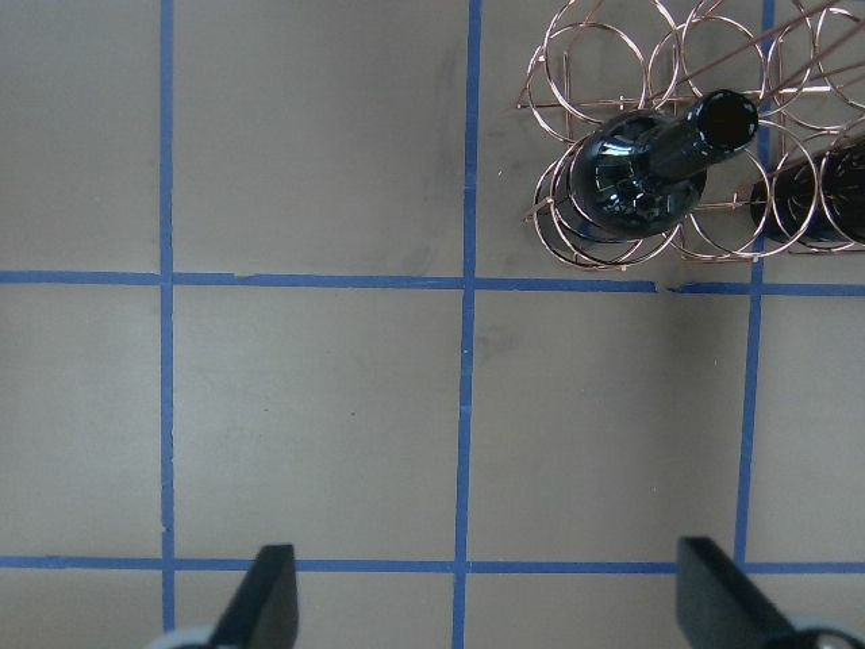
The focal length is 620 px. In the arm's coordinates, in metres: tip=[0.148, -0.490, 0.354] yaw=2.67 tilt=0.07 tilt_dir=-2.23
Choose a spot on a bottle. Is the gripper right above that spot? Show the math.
Bottle: pixel (638, 172)
Going straight down, the gripper lands at: (446, 386)
Error right in the image ≈ 0.096 m
Error up in the image ≈ 0.133 m
Image right, in the arm's axes = (cos(yaw), sin(yaw)) = (cos(2.67), sin(2.67)) = (-0.891, 0.454)
Image up, in the arm's axes = (-sin(yaw), cos(yaw)) = (-0.454, -0.891)
Move = error right × image right + error up × image up = 0.096 × (-0.891, 0.454) + 0.133 × (-0.454, -0.891) = (-0.146, -0.075) m
Target = tip + move = (0.148, -0.490) + (-0.146, -0.075) = (0.002, -0.565) m
Distance to move = √((-0.146)² + (-0.075)²) = 0.164 m
Lined up (within 0.02 m)? 0.164 ≥ 0.02, so no
